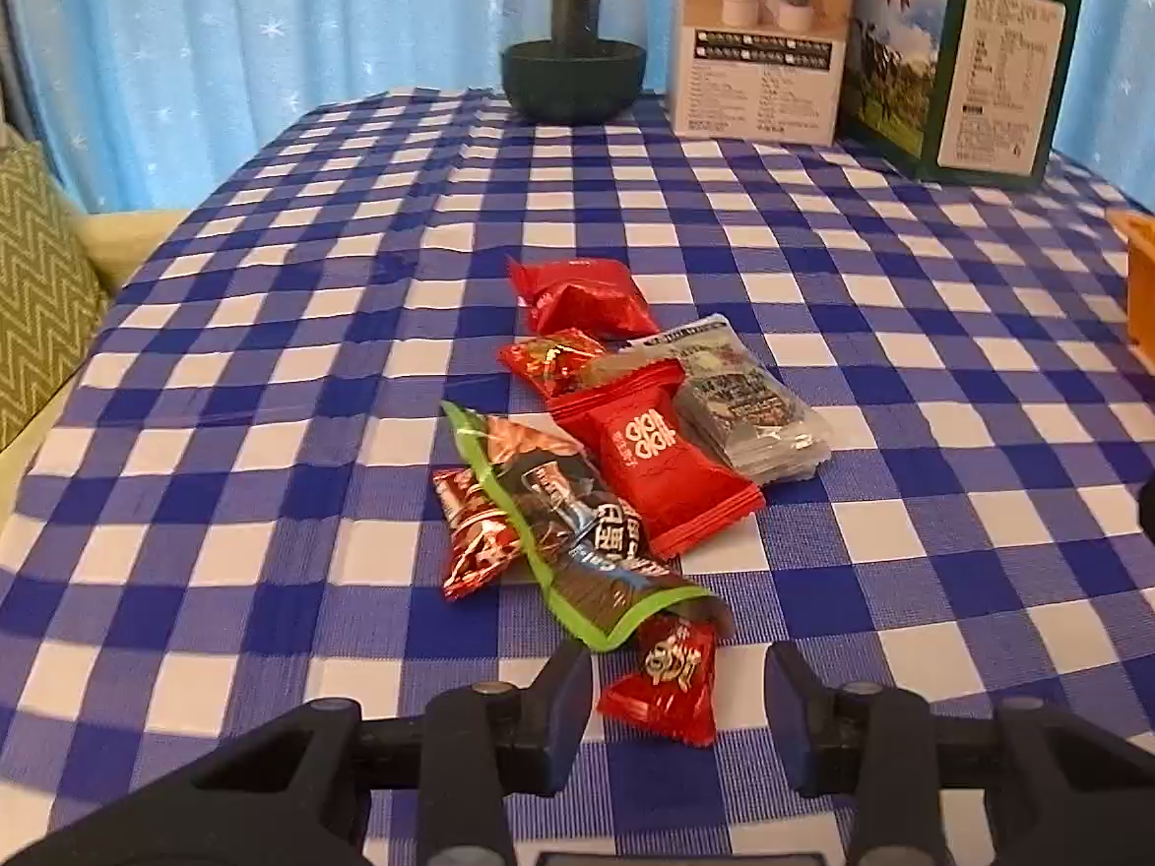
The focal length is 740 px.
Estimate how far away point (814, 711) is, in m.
0.098
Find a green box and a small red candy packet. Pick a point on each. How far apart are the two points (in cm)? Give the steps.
Green box: pixel (960, 38), depth ≈ 43.8 cm
Small red candy packet: pixel (594, 296), depth ≈ 30.5 cm
Difference across the image ≈ 34.0 cm
Depth difference = 43.8 - 30.5 = 13.3 cm
Distance = sqrt(difference across the image^2 + depth difference^2) = sqrt(34.0^2 + 13.3^2) = 36.5 cm
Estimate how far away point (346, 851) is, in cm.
5.8
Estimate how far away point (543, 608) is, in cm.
21.5
